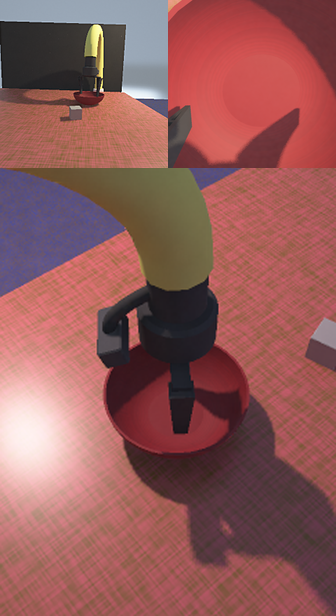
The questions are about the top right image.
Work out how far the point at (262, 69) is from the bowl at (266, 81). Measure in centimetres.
1.1 cm
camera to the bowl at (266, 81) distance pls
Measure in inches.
6.3 in
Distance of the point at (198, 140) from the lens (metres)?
0.158 m
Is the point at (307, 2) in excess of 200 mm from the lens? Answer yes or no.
no
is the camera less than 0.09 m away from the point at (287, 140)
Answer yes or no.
no
